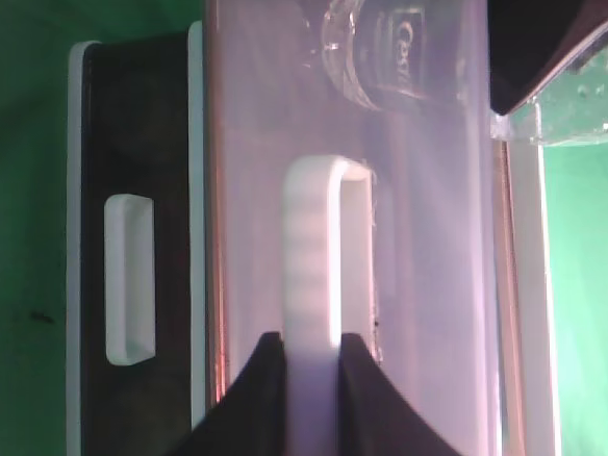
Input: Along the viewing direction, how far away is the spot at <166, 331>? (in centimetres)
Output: 30.7 cm
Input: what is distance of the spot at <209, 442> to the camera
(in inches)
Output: 2.9 in
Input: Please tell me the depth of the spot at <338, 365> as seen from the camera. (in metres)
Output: 0.099 m
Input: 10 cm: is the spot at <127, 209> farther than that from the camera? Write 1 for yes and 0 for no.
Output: 1
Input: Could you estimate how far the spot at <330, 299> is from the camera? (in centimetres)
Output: 10.3 cm
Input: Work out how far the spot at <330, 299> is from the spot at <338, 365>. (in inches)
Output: 0.5 in
